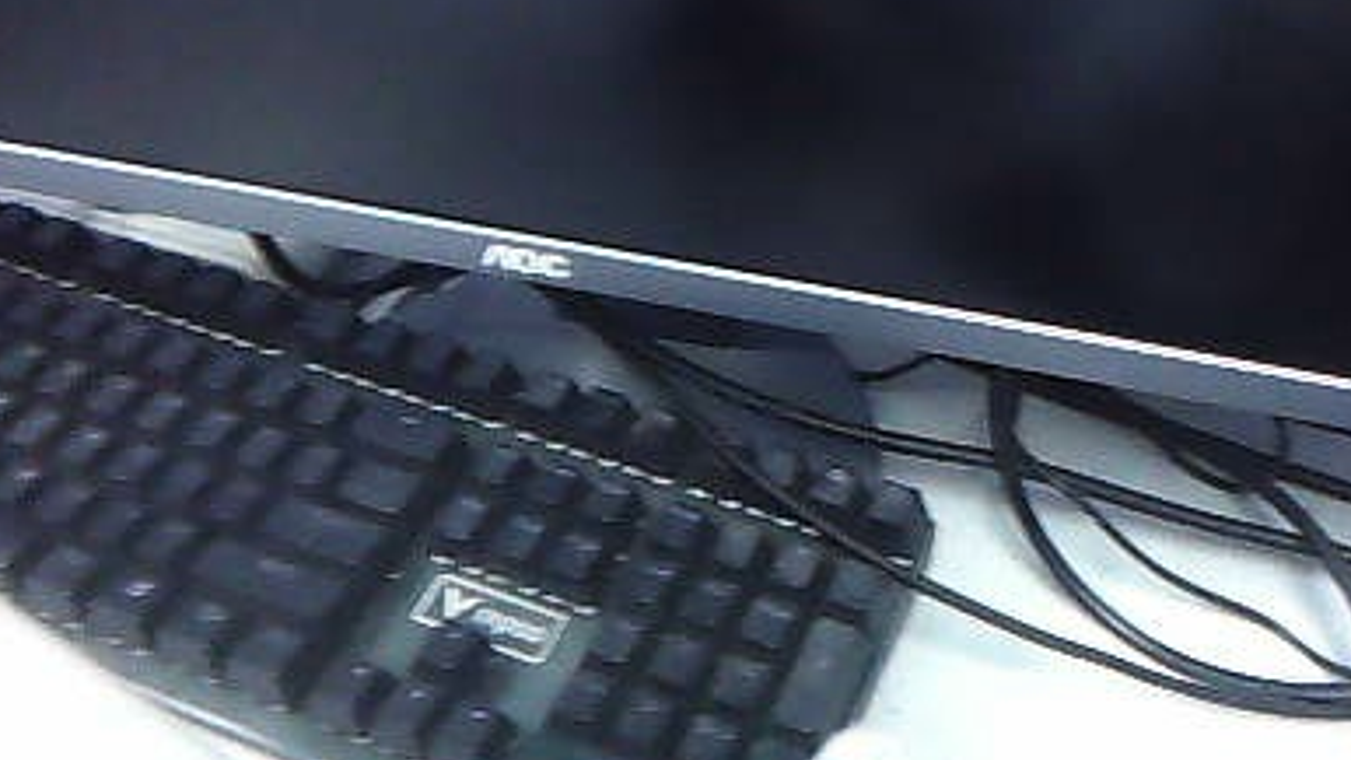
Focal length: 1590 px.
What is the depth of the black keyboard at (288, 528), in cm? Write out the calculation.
Physical span ≈ 13.7 cm
Edge pixels: (211, 724), (372, 320)
Span in pixels = √((372 − 211)² + (724 − 320)²) = 435 px
Distance from the camera = focal length × physical span ÷ span in pixels = 1590 × 13.7 ÷ 435 = 50.1 cm
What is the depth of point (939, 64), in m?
0.378
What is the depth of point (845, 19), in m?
0.375
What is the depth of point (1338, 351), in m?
0.406
